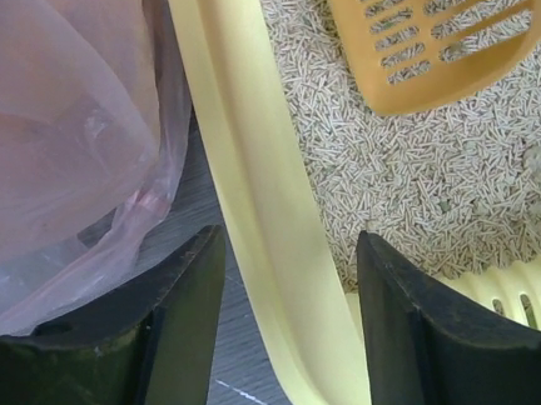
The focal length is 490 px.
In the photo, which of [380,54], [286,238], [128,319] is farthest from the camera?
[380,54]

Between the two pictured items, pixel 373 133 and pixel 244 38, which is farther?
pixel 373 133

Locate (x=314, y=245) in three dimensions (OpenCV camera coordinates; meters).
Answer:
(0.016, 0.015, 0.173)

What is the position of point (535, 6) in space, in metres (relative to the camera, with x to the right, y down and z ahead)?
(0.083, -0.061, 0.146)

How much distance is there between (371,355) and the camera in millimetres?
120

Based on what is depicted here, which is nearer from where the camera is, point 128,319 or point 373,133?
point 128,319

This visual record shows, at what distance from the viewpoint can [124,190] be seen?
0.500 ft

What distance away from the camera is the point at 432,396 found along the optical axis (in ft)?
0.228

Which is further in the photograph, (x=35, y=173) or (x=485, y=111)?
(x=485, y=111)

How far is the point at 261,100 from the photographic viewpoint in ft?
0.517

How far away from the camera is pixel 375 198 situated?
0.274m

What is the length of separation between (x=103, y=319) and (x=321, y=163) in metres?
0.205

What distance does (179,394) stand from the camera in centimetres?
9.7

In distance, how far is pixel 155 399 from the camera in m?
0.080

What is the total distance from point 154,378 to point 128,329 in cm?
1.0

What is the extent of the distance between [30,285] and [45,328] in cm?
16.8

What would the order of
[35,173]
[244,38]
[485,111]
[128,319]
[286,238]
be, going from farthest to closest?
[485,111], [286,238], [244,38], [35,173], [128,319]

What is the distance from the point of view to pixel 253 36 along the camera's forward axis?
0.152m

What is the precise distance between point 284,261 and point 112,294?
88mm

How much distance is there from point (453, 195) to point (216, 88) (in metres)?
0.161

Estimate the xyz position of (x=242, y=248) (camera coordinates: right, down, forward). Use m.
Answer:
(-0.011, 0.017, 0.191)

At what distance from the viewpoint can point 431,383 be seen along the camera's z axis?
0.230 feet

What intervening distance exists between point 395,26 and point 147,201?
0.485ft
